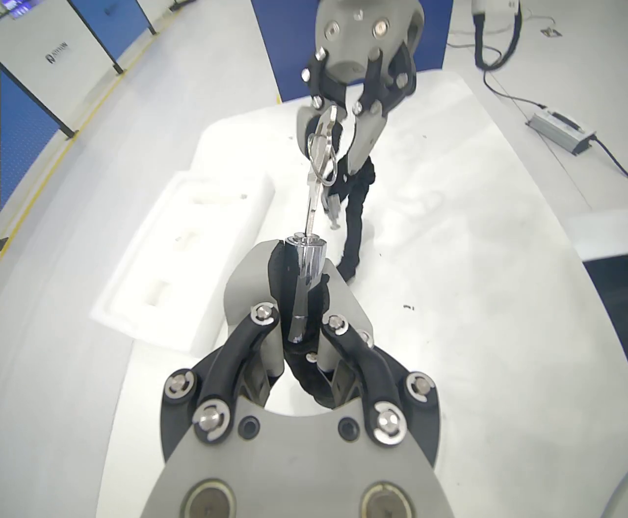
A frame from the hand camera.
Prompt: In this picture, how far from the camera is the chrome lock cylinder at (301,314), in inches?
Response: 4.3 inches

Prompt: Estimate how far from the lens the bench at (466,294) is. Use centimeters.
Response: 26.9 centimeters

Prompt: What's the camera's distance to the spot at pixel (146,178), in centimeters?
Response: 165.7 centimeters

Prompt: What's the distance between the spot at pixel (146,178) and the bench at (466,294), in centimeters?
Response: 201.8 centimeters

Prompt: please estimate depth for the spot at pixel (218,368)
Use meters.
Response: 0.072 meters

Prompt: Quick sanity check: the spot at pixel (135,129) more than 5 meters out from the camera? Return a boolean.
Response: false

